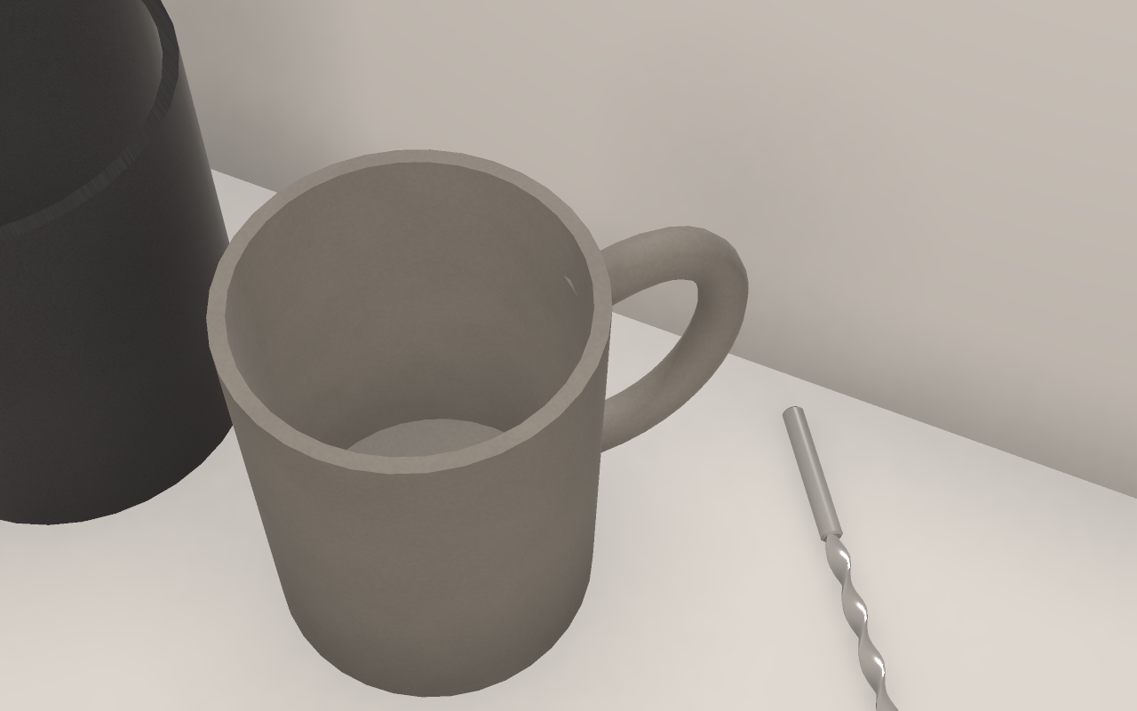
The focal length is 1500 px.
Would you say the mug located at x=433, y=362 is behind the spot at x=409, y=611, depth-wise, from the camera's view? Answer: Yep.
Which has the larger distance to the camera, the spot at x=19, y=145 or the spot at x=268, y=313? Answer: The spot at x=19, y=145.
What's the distance to the spot at x=1010, y=392 from the camera position? Write numbers in words. Answer: Three hundred twenty-three millimetres.
How far away from the viewer does the spot at x=456, y=443 sit? Write numbers in words. Answer: Three hundred thirty-three millimetres.
In three-dimensional space, how far apart are the mug located at x=433, y=362 and the spot at x=74, y=502? Write numbers in words. Answer: Eighty-one millimetres.
